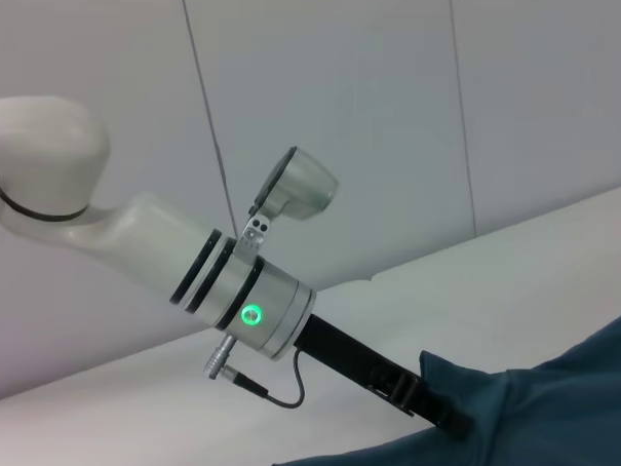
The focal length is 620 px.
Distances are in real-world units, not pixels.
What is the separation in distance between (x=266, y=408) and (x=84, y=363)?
0.299 meters

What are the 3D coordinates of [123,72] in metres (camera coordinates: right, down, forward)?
(-0.214, -0.184, 0.723)

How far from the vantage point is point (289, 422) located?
564 millimetres

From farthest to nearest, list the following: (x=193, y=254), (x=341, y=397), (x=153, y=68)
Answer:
(x=153, y=68) > (x=341, y=397) > (x=193, y=254)

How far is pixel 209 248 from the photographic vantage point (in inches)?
16.98

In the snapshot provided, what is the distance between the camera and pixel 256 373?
669 millimetres

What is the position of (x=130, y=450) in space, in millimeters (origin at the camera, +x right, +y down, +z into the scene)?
(-162, 197, 571)

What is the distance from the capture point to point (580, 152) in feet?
3.323

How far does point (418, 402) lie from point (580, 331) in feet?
0.807

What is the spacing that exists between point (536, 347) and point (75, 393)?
498 mm

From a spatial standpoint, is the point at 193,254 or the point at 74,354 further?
the point at 74,354

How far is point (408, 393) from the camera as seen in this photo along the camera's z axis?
0.466 meters

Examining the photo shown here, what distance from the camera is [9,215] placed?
0.411 metres

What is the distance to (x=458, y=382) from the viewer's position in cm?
53.2

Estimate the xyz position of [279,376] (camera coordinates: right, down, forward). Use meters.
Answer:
(-0.032, 0.150, 0.651)

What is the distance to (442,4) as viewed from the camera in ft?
2.812

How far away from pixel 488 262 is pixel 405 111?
239 millimetres

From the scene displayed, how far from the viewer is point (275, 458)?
51.6 centimetres

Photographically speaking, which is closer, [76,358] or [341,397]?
[341,397]

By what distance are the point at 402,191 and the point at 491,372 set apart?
1.230 feet

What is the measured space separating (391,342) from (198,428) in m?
0.223

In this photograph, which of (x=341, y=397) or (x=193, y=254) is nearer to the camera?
(x=193, y=254)

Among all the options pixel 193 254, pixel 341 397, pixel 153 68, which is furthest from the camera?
pixel 153 68
